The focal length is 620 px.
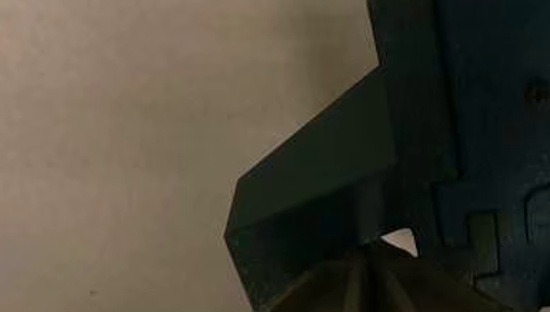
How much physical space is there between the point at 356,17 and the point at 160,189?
0.094 meters

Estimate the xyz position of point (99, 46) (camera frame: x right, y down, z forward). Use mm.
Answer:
(-55, -35, 201)

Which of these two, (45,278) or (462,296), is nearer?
(462,296)

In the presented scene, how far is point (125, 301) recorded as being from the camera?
0.852 ft

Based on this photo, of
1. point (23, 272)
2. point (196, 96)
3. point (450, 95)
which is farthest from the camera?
point (23, 272)

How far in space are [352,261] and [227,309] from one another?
0.149 metres

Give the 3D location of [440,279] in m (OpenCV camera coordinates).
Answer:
(0.029, 0.021, 0.106)

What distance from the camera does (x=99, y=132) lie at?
218 mm

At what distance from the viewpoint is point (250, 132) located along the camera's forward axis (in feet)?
0.694

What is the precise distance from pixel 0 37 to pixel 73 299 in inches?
4.44

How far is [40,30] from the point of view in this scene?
0.200m

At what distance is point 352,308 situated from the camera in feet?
0.317

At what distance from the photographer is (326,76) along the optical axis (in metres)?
0.197

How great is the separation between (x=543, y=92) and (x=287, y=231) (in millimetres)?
53

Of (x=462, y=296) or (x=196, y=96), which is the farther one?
(x=196, y=96)

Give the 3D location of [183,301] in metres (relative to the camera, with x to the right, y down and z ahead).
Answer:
(-0.036, 0.059, 0.256)

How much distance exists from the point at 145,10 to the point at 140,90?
0.091ft

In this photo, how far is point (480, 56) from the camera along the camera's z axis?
0.090 meters

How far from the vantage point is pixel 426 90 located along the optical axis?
0.095 metres

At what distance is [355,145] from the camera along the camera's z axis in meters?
0.121

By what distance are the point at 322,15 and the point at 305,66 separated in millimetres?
18

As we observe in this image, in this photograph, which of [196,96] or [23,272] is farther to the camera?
[23,272]

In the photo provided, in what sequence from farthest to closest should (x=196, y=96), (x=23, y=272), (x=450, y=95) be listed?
(x=23, y=272) > (x=196, y=96) > (x=450, y=95)
